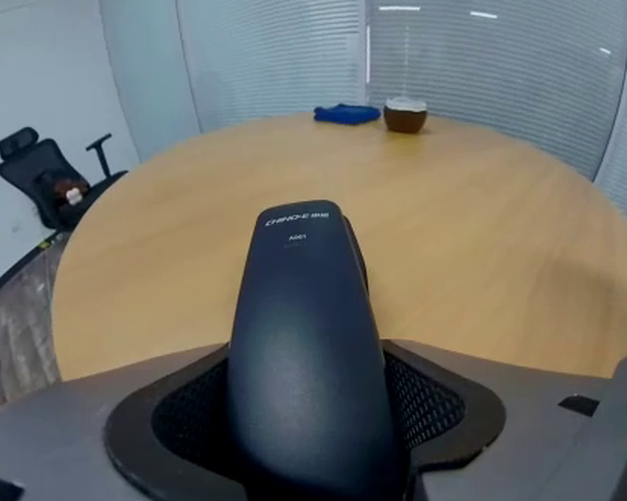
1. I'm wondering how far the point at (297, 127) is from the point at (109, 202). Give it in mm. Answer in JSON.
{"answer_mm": 443}
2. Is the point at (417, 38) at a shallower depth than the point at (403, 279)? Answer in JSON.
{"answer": false}
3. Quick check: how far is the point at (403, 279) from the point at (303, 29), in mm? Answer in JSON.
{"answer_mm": 1069}
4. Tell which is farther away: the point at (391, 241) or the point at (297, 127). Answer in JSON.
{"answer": "point at (297, 127)"}
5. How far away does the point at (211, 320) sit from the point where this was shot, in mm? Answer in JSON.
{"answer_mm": 139}
